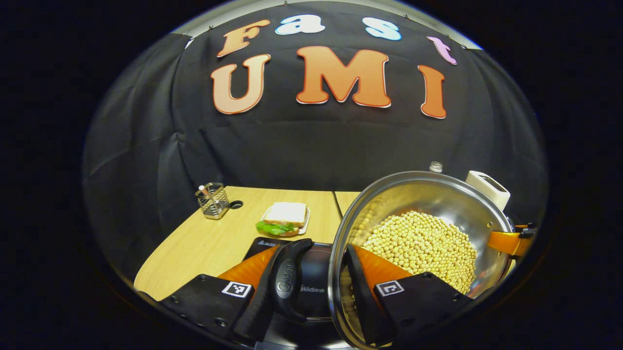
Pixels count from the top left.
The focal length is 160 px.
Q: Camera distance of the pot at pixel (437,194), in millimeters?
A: Around 182 millimeters.
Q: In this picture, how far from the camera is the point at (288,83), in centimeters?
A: Approximately 44.9 centimeters.
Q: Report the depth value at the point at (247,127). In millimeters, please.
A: Approximately 540 millimeters.
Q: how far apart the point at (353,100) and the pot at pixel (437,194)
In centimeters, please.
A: About 42.8 centimeters.
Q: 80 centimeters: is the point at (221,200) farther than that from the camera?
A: no
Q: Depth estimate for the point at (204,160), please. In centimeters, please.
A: Looks like 63.6 centimeters.
